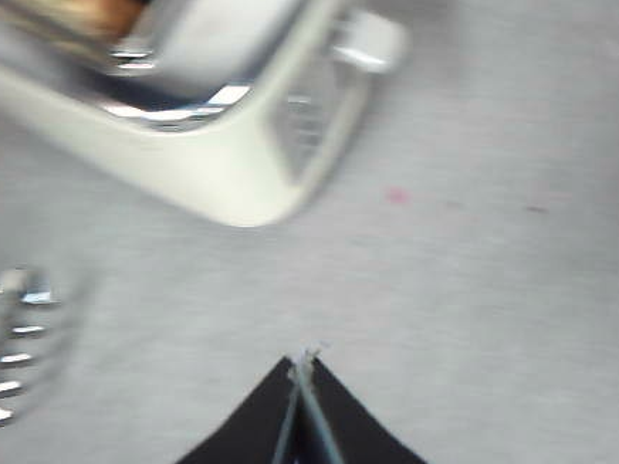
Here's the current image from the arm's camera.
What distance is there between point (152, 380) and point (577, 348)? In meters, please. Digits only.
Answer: 0.264
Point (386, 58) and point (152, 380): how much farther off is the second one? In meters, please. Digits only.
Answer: 0.099
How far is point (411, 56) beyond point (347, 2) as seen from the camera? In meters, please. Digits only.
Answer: 0.146
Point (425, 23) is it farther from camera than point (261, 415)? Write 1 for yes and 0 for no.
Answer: 1
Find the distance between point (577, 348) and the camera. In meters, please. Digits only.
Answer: 0.385
